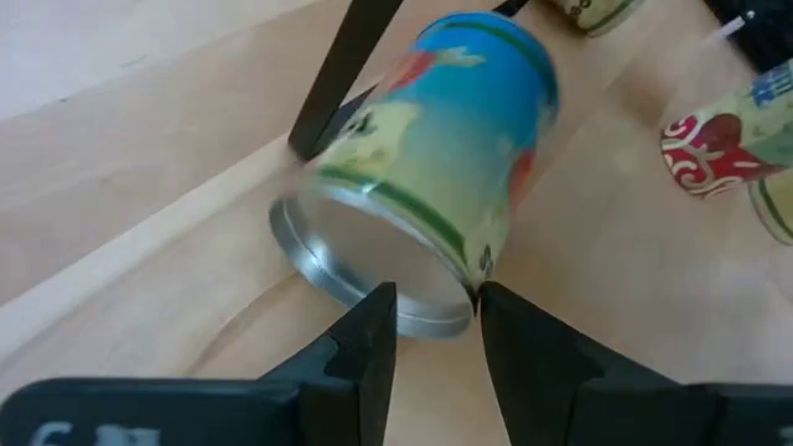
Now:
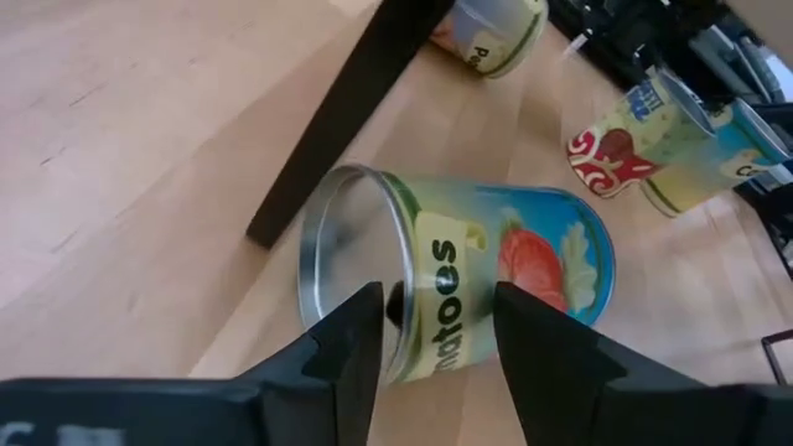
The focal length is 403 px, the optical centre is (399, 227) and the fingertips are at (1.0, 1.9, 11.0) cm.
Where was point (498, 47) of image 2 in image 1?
[603, 1]
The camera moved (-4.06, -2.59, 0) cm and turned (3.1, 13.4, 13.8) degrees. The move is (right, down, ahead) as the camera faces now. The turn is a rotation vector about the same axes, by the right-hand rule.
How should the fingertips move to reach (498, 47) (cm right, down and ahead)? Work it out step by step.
Same point in image 1: (603, 1)
Lens distortion: small
Without the rotation = (603, 1) rotated by (-3.1, -13.4, -13.8) degrees = (442, 16)
Shift in x = 442 - 498 = -56 px
Pixels from centre = 442 - 399 = 43 px
Depth = (focal length * move right - pixels from centre * move ahead) / shift = (403 * (-4.06) - 43 * 0) / (-56) = (-1636.18 - 0) / (-56) = -1636.18 / (-56) = 29.2 cm
Right of the camera = (x - centre x) * depth / focal length = (498 - 399) * 29.2 / 403 = 7.2 cm
Down from the camera = (y - centre y) * depth / focal length = (47 - 227) * 29.2 / 403 = -13.0 cm
From the fingertips = (right, down, depth) - fingertips = (7.2, -13.0, 29.2) - (1.0, 1.9, 11.0) = (6.2, -14.9, 18.2) cm
Would the fingertips close on that exact spot? no
